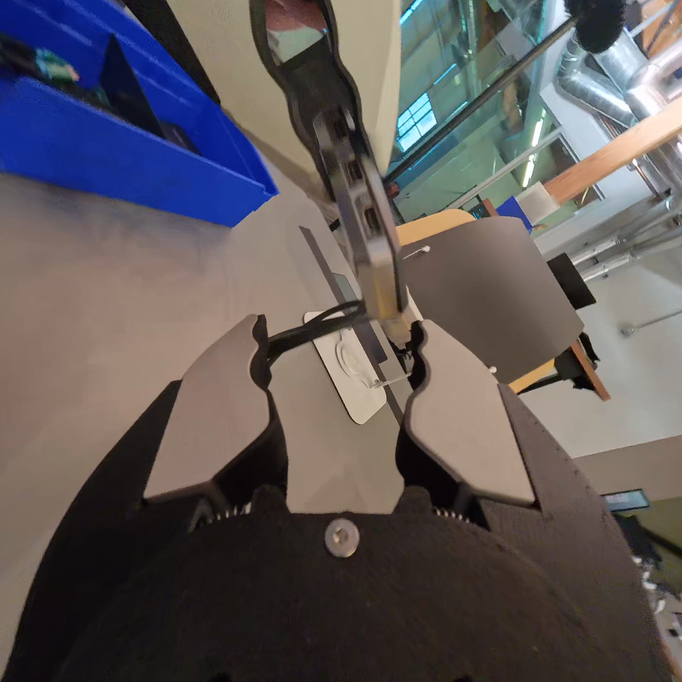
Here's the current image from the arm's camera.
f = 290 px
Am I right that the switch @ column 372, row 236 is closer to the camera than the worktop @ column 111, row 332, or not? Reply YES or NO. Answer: YES
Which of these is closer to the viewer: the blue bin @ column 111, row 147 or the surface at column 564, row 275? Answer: That's the blue bin @ column 111, row 147.
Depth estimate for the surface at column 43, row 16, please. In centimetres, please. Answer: The surface at column 43, row 16 sits about 30.5 centimetres away.
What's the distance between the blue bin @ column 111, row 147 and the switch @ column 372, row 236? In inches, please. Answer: Approximately 12.4 inches.
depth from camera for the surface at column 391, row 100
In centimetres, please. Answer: Close to 11.3 centimetres.
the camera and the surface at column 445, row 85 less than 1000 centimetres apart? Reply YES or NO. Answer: YES
